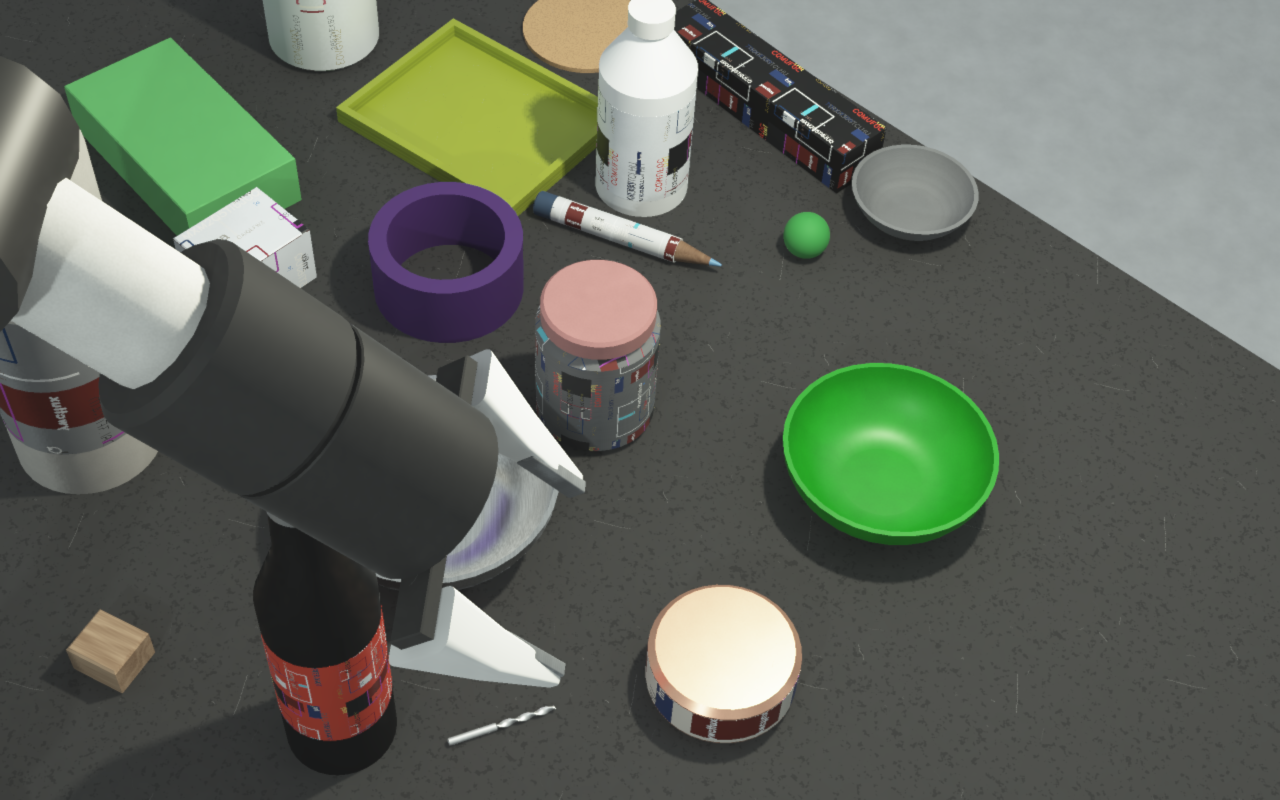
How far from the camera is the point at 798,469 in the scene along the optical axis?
1045 mm

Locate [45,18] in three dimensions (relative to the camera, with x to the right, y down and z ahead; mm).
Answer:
(-447, -287, 1301)

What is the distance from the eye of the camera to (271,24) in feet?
4.121

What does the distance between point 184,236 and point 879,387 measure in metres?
0.451

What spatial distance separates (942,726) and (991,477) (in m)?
0.153

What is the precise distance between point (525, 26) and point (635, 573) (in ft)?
1.618

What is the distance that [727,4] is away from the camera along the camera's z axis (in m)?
2.762

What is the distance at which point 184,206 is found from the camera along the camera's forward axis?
3.709 feet

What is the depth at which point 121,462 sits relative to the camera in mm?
1027

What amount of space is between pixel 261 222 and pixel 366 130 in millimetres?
146

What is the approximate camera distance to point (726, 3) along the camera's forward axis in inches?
108.81

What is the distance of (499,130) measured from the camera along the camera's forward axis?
124.2cm

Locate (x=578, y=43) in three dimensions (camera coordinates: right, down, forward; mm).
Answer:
(-46, -268, 1303)

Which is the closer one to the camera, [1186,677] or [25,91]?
[25,91]

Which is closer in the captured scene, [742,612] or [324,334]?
[324,334]

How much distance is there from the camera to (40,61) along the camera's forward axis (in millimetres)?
1271

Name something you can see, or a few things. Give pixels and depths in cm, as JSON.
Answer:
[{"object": "jar", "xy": [596, 355], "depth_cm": 99.7}]

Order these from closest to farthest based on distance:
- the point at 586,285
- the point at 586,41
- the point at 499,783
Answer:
the point at 499,783 → the point at 586,285 → the point at 586,41
